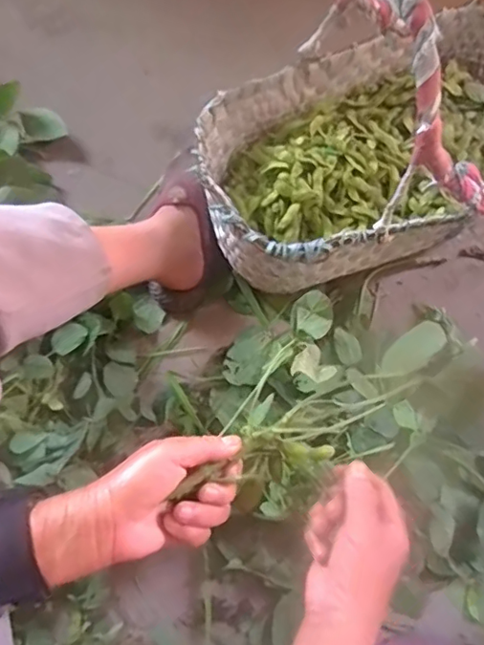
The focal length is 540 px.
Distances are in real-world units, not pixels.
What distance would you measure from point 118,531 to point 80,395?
0.331 metres

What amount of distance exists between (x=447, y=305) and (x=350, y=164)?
9.45 inches

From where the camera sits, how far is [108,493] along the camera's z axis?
39.1 centimetres

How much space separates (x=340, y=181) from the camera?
2.263ft

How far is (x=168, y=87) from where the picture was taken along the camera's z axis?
904mm

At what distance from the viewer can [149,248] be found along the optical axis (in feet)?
2.092

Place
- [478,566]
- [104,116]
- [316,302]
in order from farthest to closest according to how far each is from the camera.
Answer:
[104,116], [478,566], [316,302]

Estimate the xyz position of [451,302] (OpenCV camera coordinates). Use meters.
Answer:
(0.295, -0.029, 0.750)

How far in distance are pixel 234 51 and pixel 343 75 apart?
0.265 meters

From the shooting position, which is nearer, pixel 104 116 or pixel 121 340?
pixel 121 340

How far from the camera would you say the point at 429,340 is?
0.539 m

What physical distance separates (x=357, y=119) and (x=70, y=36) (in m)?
0.561

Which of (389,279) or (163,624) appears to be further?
(389,279)

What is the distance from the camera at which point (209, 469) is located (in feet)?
1.385

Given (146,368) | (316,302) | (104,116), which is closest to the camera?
(316,302)

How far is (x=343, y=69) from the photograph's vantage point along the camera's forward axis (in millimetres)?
714

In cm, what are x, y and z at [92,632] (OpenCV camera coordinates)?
(-17.1, 35.4, 64.9)

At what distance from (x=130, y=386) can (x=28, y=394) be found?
0.120m

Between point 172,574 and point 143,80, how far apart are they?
0.769 m

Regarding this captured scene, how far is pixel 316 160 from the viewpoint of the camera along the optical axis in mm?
683

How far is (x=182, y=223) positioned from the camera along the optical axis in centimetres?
69.5

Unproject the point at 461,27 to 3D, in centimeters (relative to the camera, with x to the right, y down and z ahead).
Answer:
(31.2, -42.1, 74.4)

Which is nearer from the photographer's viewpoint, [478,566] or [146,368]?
[478,566]
